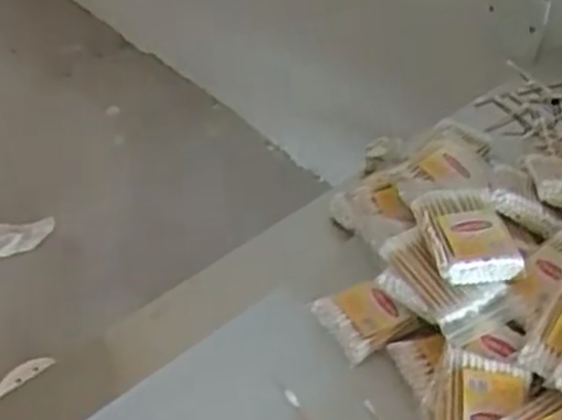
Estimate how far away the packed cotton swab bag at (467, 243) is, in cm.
55.3
